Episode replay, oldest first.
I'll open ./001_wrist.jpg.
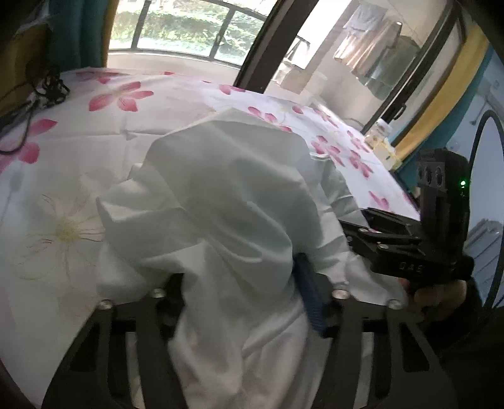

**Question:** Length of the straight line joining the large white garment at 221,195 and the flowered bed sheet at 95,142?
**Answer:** 15.6 cm.

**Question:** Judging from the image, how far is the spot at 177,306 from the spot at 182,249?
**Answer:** 3.0 cm.

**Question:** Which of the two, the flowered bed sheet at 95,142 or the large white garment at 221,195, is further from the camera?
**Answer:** The flowered bed sheet.

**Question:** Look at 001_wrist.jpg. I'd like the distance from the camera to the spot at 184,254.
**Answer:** 9.3 cm.

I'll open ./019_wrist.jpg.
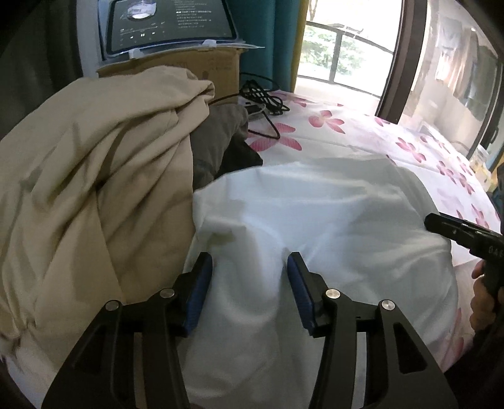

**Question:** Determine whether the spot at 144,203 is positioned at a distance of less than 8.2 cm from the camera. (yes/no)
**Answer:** No.

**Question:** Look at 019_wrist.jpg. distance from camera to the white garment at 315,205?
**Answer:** 13.8 cm.

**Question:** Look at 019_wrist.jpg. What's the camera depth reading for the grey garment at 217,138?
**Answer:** 17.6 cm.

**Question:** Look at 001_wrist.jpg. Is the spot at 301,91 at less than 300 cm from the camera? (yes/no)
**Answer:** Yes.

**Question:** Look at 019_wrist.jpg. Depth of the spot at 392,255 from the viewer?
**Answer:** 11.8 cm.

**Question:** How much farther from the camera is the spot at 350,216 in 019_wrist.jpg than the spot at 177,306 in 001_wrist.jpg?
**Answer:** 6.1 cm.

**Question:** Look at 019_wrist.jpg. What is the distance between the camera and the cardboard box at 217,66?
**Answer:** 25.9 cm.

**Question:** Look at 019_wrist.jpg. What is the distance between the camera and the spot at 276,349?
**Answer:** 8.6 cm.

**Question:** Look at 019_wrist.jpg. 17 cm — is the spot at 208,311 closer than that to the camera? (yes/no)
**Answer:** Yes.

